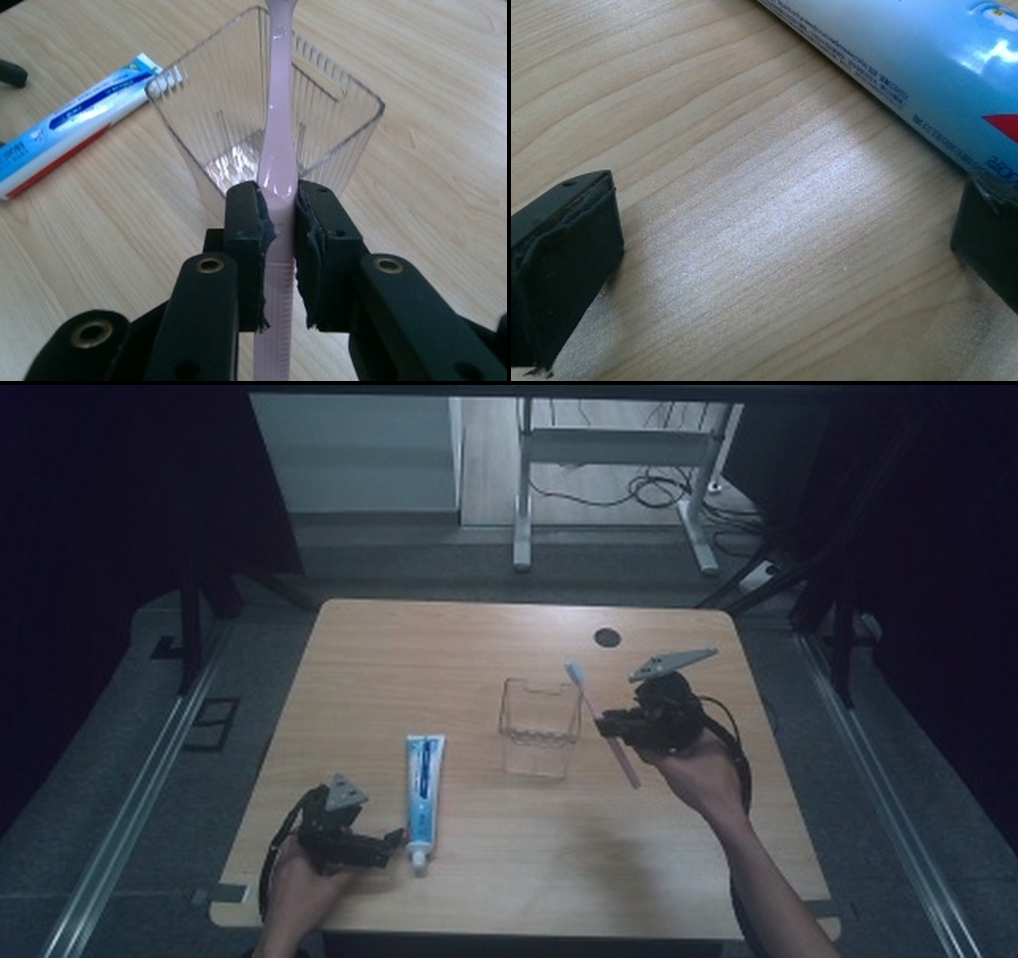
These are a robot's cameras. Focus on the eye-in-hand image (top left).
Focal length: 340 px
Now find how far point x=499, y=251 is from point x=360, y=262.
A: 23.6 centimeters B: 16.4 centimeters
A
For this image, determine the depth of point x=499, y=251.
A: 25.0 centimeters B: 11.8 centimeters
A
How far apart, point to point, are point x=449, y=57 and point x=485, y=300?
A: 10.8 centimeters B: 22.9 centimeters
B
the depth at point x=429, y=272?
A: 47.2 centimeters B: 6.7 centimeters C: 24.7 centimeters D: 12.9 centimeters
C
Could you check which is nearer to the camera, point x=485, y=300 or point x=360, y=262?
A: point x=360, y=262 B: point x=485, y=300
A
